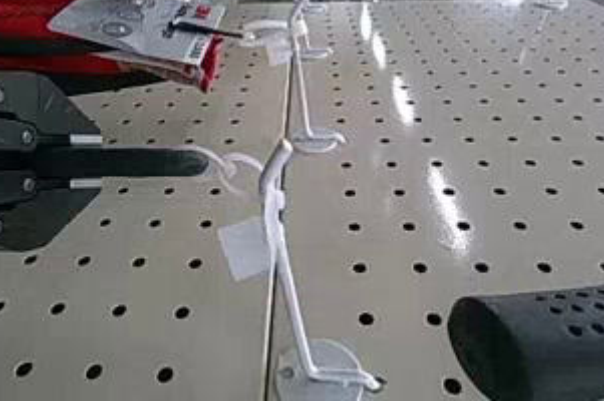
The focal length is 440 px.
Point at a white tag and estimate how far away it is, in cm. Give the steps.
Location: (241, 235)
Edges: (225, 256), (265, 242)
Span in the image = sqrt((265 - 225)^2 + (256 - 242)^2) = 42 px
Actual span ≈ 1.2 cm
Distance from the camera = focal length * actual span / span in the image = 440 * 1.2 / 42 = 12.6 cm
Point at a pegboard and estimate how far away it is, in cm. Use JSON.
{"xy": [506, 185], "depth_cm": 25.6}
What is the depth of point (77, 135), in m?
0.144
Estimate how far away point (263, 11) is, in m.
0.591
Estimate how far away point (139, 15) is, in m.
0.264
